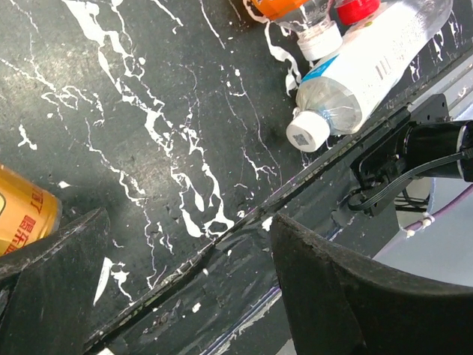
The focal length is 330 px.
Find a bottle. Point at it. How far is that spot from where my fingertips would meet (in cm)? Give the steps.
Where the fingertips would meet: at (187, 220), depth ≈ 14.9 cm
Bottle: at (353, 76), depth ≈ 24.6 cm
Ahead = object depth − fingertip depth = 24.6 − 14.9 = 9.7 cm
Right of the fingertips ≈ 12.5 cm
Down from the fingertips ≈ -9.7 cm
Distance = √(ahead² + right² + down²) = √(9.7² + 12.5² + (-9.7)²) = 18.6 cm
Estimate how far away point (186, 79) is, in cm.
24.0
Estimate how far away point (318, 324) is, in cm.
9.1
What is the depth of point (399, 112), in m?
0.385
